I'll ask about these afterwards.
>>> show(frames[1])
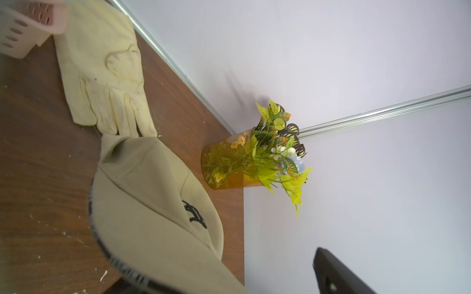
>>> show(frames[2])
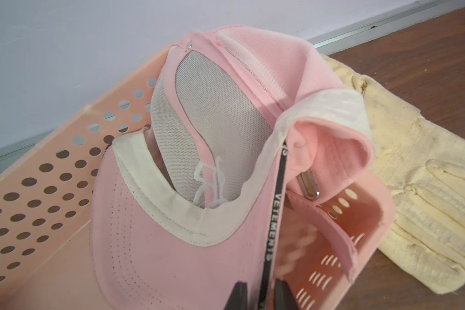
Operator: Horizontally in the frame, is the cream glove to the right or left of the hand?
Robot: right
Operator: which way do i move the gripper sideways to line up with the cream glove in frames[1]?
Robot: left
